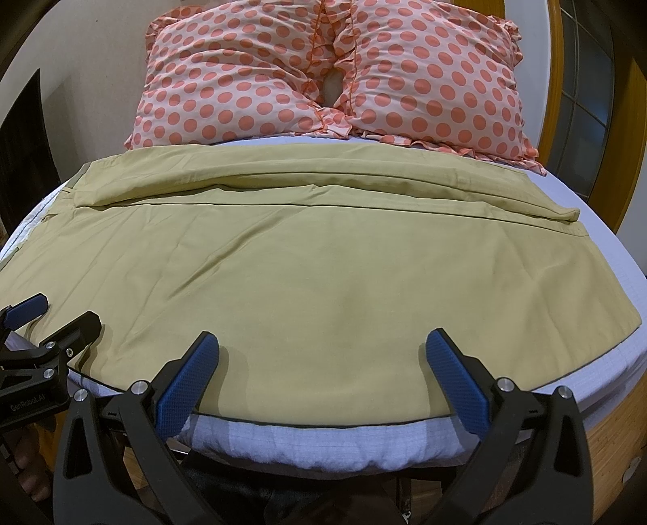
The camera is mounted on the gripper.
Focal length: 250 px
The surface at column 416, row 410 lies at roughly 8.8 cm from the camera.
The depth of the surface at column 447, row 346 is 8.9 cm.
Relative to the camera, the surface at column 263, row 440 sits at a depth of 8.0 cm.
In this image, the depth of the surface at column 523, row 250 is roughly 16.6 cm.
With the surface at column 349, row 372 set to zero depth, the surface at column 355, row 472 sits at -2.9 cm.
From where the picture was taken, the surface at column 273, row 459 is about 7.5 cm away.
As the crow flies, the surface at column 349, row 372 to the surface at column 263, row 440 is 4.9 cm.
